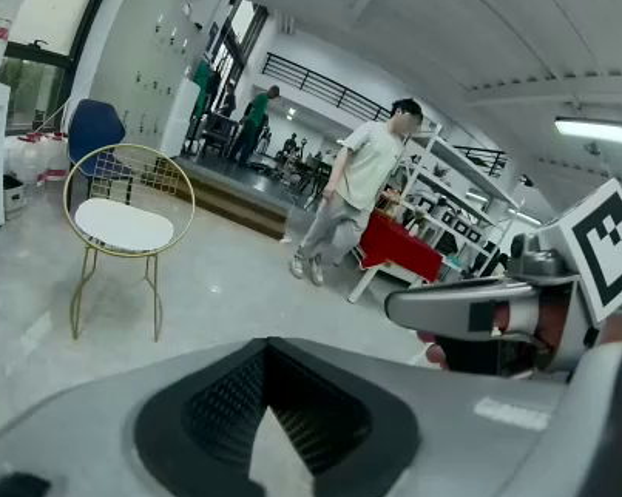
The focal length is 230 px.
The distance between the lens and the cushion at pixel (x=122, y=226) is 720mm.
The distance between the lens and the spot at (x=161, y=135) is 2070mm.
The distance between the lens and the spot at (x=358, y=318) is 2008mm.
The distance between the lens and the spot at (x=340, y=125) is 5132mm.
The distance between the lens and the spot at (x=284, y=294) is 1773mm.
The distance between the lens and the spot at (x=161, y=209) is 1864mm.
